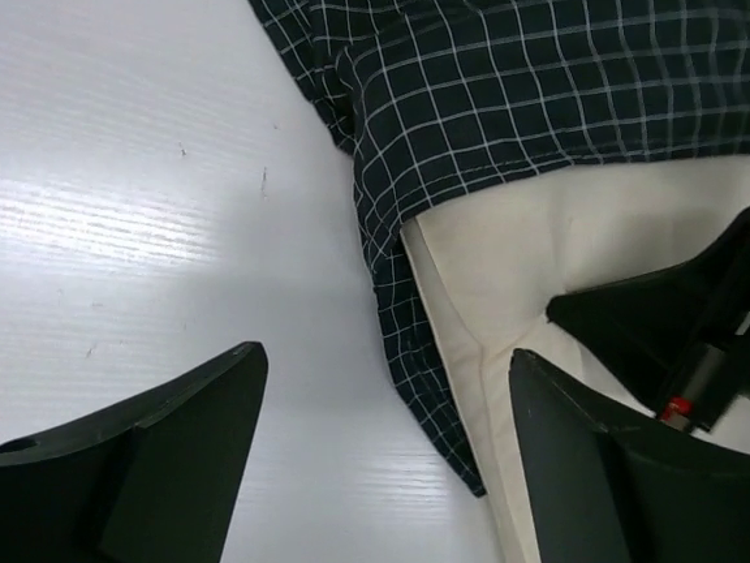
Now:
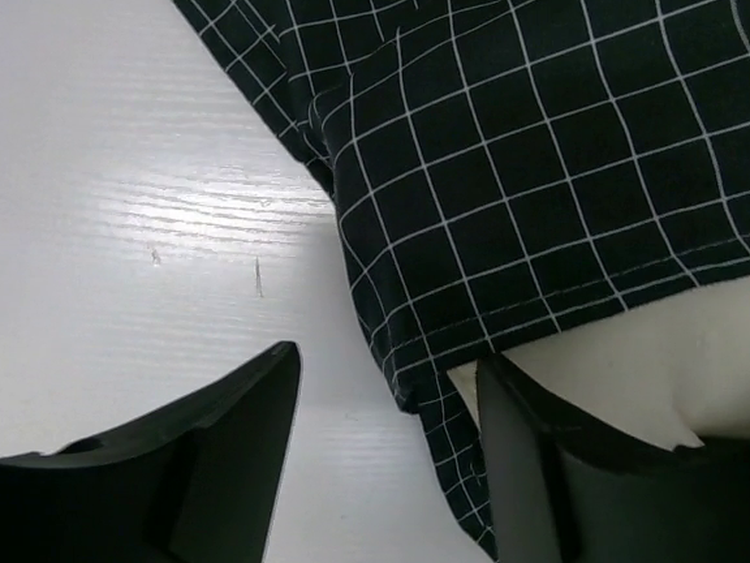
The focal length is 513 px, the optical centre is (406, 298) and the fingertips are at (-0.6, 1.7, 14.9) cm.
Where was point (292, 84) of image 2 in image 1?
[315, 43]
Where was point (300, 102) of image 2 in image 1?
[320, 57]
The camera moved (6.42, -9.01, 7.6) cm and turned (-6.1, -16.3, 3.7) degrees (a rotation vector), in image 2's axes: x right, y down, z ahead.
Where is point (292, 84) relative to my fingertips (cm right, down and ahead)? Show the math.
Same point in image 1: (315, 43)
Lens distortion: small
With the camera's turn undone = (315, 43) rotated by (6.1, 16.3, -3.7) degrees = (442, -23)
Shift in x = 442 − 292 = 150 px
Pixels from centre = 442 − 406 = 36 px
Depth = (focal length × move right − pixels from centre × move ahead) ÷ shift = (513 × 6.42 − 36 × 7.6) ÷ 150 = (3293.46 − 273.6) ÷ 150 = 3019.86 ÷ 150 = 20.1 cm
Right of the camera = (x − centre x) × depth ÷ focal length = (292 − 406) × 20.1 ÷ 513 = -4.5 cm
Down from the camera = (y − centre y) × depth ÷ focal length = (84 − 298) × 20.1 ÷ 513 = -8.4 cm
From the fingertips = (right, down, depth) − fingertips = (-4.5, -8.4, 20.1) − (-0.6, 1.7, 14.9) = (-3.9, -10.1, 5.2) cm
Between the fingers? no
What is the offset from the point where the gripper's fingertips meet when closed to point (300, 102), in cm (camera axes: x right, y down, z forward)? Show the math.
Same point in image 1: (320, 57)
Lens distortion: small
With the camera's turn undone = (320, 57) rotated by (6.1, 16.3, -3.7) degrees = (448, -9)
Shift in x = 448 − 300 = 148 px
Pixels from centre = 448 − 406 = 42 px
Depth = (focal length × move right − pixels from centre × move ahead) ÷ shift = (513 × 6.42 − 42 × 7.6) ÷ 148 = (3293.46 − 319.2) ÷ 148 = 2974.26 ÷ 148 = 20.1 cm
Right of the camera = (x − centre x) × depth ÷ focal length = (300 − 406) × 20.1 ÷ 513 = -4.2 cm
Down from the camera = (y − centre y) × depth ÷ focal length = (102 − 298) × 20.1 ÷ 513 = -7.7 cm
From the fingertips = (right, down, depth) − fingertips = (-4.2, -7.7, 20.1) − (-0.6, 1.7, 14.9) = (-3.6, -9.4, 5.2) cm
Between the fingers? no
